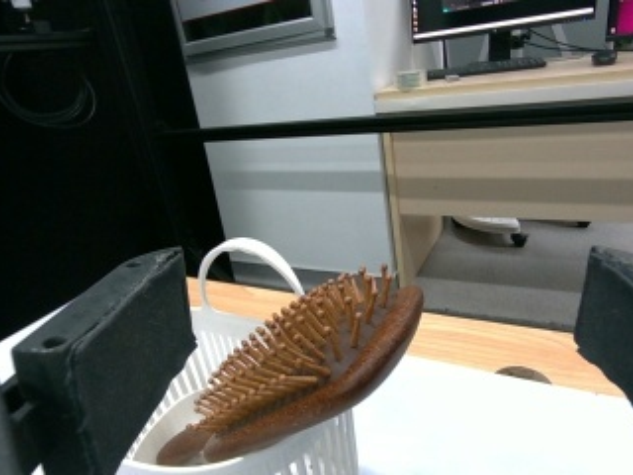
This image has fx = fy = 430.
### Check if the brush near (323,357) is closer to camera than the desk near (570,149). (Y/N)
Y

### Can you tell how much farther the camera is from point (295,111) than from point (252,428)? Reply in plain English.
The difference in camera distance, point (295,111) minus point (252,428), is 1.28 meters.

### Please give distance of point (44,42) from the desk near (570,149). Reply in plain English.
The vector from point (44,42) to the desk near (570,149) has a length of 1.52 meters.

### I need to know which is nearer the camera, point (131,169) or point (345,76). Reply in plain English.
The nearer to the camera, of point (131,169) and point (345,76), is point (345,76).

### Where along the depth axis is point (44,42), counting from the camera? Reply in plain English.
The estimated depth of point (44,42) from the camera is 1.27 meters.

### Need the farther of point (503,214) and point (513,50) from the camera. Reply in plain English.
Comparing how far point (503,214) and point (513,50) are from the camera, the farther is point (513,50).

